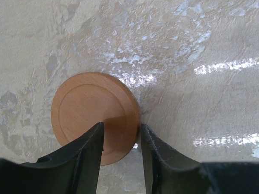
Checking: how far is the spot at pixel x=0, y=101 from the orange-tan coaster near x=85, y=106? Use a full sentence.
As the crow flies, the spot at pixel x=0, y=101 to the orange-tan coaster near x=85, y=106 is 11.3 centimetres.

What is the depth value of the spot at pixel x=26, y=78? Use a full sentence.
The spot at pixel x=26, y=78 is at a depth of 17.8 centimetres.

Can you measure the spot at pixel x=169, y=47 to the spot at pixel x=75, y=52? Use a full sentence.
The 3D distance between the spot at pixel x=169, y=47 and the spot at pixel x=75, y=52 comes to 8.6 centimetres.

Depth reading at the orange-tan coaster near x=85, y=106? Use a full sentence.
The estimated depth of the orange-tan coaster near x=85, y=106 from the camera is 15.5 centimetres.

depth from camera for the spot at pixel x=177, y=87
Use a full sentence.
In camera coordinates, the spot at pixel x=177, y=87 has a depth of 13.9 centimetres.

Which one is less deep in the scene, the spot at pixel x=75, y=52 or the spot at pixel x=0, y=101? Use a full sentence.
In the comparison between the spot at pixel x=75, y=52 and the spot at pixel x=0, y=101, the closer to the camera is the spot at pixel x=75, y=52.

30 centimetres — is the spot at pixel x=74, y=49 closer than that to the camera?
yes

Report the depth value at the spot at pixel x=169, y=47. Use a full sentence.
The picture puts the spot at pixel x=169, y=47 at a depth of 13.6 centimetres.

